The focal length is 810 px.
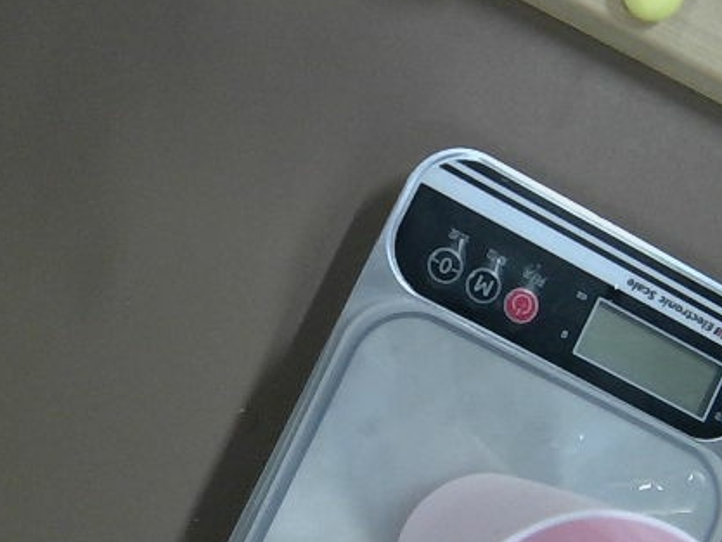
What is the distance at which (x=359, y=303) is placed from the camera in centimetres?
25.9

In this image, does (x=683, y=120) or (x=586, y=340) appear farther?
(x=683, y=120)

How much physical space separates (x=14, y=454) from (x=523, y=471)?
6.62 inches

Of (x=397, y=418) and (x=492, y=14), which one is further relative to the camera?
(x=492, y=14)

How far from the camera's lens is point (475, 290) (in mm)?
266

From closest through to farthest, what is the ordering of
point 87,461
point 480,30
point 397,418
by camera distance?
point 397,418, point 87,461, point 480,30

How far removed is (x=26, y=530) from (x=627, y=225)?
0.777ft

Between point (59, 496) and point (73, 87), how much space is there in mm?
137

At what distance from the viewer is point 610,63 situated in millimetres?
297

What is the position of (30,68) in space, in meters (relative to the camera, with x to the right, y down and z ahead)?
(-0.109, -0.066, 0.268)

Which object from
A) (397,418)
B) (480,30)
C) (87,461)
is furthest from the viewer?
(480,30)

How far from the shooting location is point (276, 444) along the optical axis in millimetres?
279

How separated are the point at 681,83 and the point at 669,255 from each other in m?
0.063

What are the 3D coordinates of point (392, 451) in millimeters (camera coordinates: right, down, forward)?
(10, 56, 246)

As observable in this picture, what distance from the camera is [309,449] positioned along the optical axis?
0.243m

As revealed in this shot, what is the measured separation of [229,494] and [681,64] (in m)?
0.218

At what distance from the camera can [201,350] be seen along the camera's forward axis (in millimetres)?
275

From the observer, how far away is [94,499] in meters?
0.270

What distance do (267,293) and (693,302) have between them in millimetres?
147

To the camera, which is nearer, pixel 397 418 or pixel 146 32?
pixel 397 418

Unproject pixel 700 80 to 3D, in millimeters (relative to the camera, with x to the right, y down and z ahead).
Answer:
(121, -68, 292)

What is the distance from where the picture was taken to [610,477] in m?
0.257

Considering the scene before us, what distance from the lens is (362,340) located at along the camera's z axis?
0.808 ft
